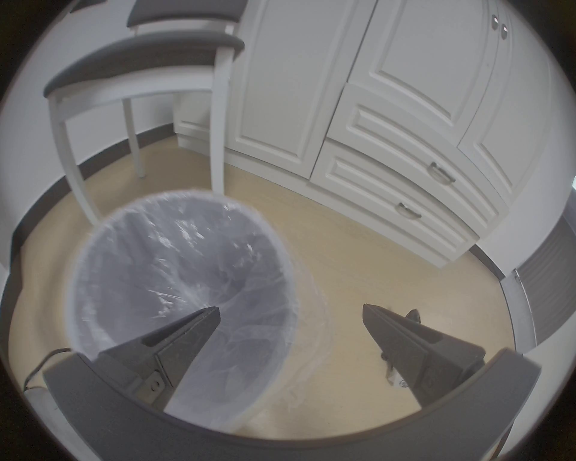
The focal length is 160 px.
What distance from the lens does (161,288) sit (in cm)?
17.1

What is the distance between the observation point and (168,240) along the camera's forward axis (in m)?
0.17

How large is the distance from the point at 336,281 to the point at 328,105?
1.739 feet

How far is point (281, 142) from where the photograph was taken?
0.53 meters

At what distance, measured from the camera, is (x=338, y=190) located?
56.8cm

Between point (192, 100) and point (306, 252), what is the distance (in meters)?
0.83

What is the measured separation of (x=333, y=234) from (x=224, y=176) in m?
0.50

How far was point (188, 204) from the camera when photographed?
0.16 metres

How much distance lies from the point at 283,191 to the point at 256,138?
0.24m

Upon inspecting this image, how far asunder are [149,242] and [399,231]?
2.517ft

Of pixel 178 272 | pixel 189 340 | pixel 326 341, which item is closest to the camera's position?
pixel 189 340

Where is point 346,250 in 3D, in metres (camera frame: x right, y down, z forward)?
(0.203, 0.066, 0.510)

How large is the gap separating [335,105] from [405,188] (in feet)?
1.18

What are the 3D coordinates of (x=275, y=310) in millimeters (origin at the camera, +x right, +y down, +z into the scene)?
(-11, 72, 132)

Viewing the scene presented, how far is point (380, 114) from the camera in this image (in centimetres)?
34.5

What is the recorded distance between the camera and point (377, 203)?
20.95 inches

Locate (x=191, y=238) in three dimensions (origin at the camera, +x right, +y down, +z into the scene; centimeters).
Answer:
(-12.1, 0.9, 17.8)

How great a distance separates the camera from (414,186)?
434 millimetres

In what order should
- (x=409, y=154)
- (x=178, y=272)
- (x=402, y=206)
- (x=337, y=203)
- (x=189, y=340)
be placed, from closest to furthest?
(x=189, y=340), (x=178, y=272), (x=409, y=154), (x=402, y=206), (x=337, y=203)

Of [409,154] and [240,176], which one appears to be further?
[240,176]

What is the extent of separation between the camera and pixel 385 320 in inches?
2.63

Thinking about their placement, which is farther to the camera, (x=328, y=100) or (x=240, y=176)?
(x=240, y=176)

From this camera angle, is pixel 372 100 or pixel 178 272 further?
pixel 372 100
